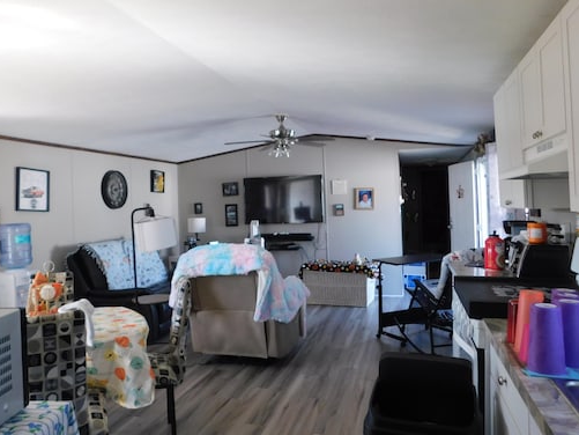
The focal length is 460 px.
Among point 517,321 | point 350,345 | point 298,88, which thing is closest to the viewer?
point 517,321

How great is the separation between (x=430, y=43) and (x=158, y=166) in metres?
6.00

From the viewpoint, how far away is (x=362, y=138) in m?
7.31

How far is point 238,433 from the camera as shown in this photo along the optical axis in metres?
2.98

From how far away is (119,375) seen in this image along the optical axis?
92.6 inches

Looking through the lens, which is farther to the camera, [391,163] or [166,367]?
[391,163]

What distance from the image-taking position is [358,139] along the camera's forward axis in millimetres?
7362

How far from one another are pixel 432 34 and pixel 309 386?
2737mm

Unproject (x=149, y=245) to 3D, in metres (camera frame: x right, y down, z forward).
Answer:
(-1.23, 0.25, 4.00)

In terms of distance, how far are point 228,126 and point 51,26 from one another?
3651mm

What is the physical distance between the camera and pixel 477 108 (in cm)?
390

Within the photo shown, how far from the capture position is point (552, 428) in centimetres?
112

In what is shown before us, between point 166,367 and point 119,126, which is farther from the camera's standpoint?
point 119,126

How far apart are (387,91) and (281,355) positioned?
243cm

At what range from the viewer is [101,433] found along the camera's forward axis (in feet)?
6.83

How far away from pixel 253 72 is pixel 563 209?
2.28 metres

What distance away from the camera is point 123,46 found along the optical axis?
264 cm

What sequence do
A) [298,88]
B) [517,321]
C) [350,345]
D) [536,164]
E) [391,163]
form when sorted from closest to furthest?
[517,321]
[536,164]
[298,88]
[350,345]
[391,163]

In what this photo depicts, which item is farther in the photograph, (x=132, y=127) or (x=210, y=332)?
(x=132, y=127)

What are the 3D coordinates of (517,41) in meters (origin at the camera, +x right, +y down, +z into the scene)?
(1.06, -0.82, 2.15)

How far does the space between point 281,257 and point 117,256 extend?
2.87m

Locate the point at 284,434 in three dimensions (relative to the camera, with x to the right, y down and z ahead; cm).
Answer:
(-3, 136, 296)

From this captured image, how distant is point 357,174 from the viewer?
292 inches
